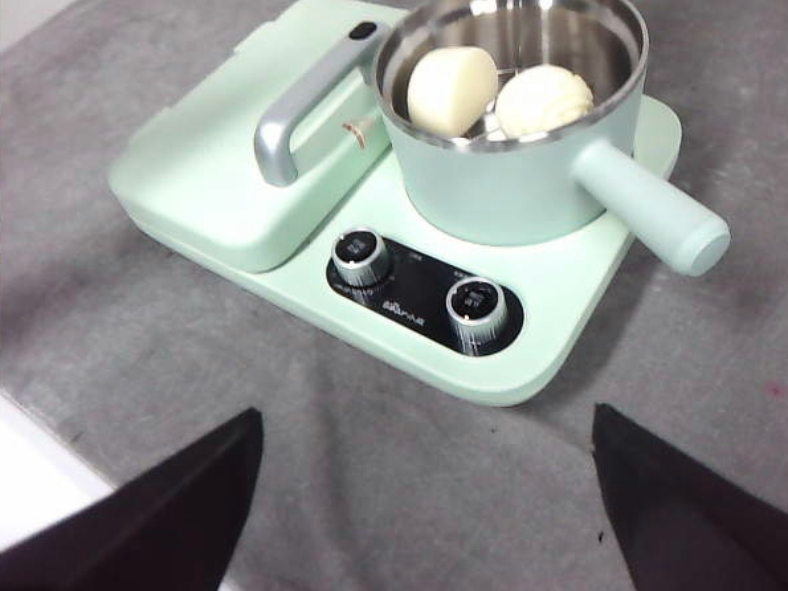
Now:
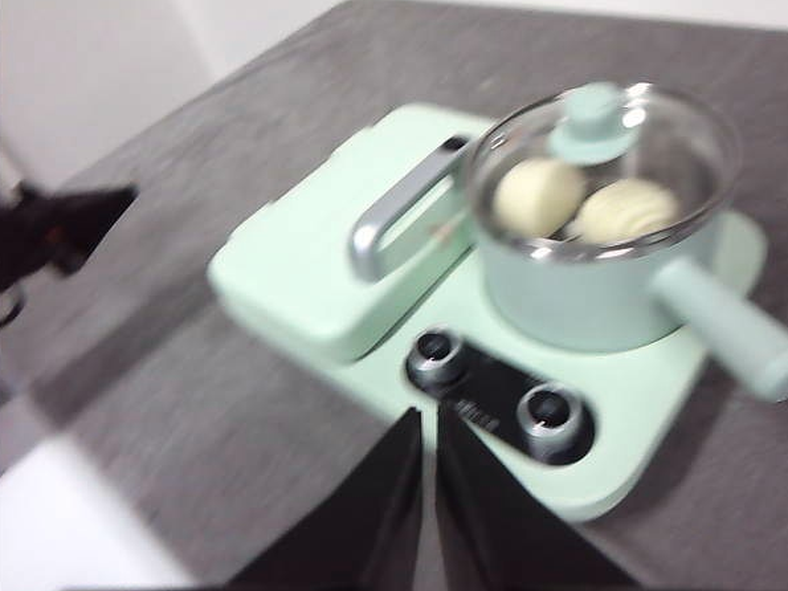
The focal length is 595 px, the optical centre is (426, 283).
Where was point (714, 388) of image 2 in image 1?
[634, 275]
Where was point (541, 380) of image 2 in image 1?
[464, 276]
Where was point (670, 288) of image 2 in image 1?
[590, 170]
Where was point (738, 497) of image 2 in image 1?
[654, 372]
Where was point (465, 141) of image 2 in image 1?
[372, 29]
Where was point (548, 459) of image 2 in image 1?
[475, 350]
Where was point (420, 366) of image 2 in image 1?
[342, 269]
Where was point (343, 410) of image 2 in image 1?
[268, 321]
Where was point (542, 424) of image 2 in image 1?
[467, 318]
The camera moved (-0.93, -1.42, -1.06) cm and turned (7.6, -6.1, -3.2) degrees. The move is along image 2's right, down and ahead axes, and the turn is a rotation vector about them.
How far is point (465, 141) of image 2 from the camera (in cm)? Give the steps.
Same point in image 1: (372, 29)
Lens distortion: small
Without the rotation = (372, 29) rotated by (-7.6, 6.1, 3.2) degrees = (448, 118)
Parallax in y = 118 − 141 = -23 px
Pixels from centre = 118 − 283 = -165 px
Depth = (focal length × move down − pixels from centre × move ahead) / parallax = (595 × (-1.42) − (-165) × (-1.06)) / (-23) = (-844.9 − 174.9) / (-23) = -1019.8 / (-23) = 44.3 cm
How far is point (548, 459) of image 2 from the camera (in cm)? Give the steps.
Same point in image 1: (475, 350)
Lens distortion: small
Without the rotation = (475, 350) rotated by (-7.6, 6.1, 3.2) degrees = (535, 438)
Parallax in y = 438 − 459 = -21 px
Pixels from centre = 438 − 283 = 155 px
Depth = (focal length × move down − pixels from centre × move ahead) / parallax = (595 × (-1.42) − 155 × (-1.06)) / (-21) = (-844.9 − (-164.3)) / (-21) = -680.6 / (-21) = 32.4 cm
